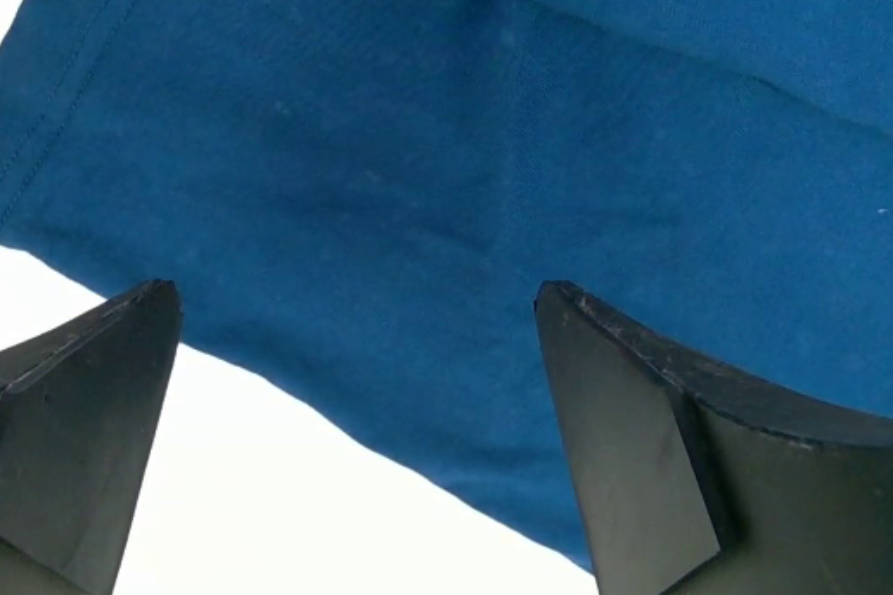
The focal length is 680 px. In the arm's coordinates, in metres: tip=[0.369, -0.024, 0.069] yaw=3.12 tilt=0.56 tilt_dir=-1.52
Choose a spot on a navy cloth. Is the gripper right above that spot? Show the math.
Navy cloth: at (364, 68)
Where the gripper would land: (370, 215)
Offset right in the picture ≈ -0.001 m
Offset up in the picture ≈ 0.043 m
Picture right, in the arm's axes = (cos(yaw), sin(yaw)) = (cos(3.12), sin(3.12)) = (-1.000, 0.022)
Picture up, in the arm's axes = (-sin(yaw), cos(yaw)) = (-0.022, -1.000)
Move = offset right * picture right + offset up * picture up = -0.001 * (-1.000, 0.022) + 0.043 * (-0.022, -1.000) = (0.000, -0.043) m
Target = tip + move = (0.369, -0.024) + (0.000, -0.043) = (0.369, -0.067) m
Length of the move = sqrt(0.000^2 + (-0.043)^2) = 0.043 m
Lined up (within 0.02 m)? 0.043 >= 0.02, so no
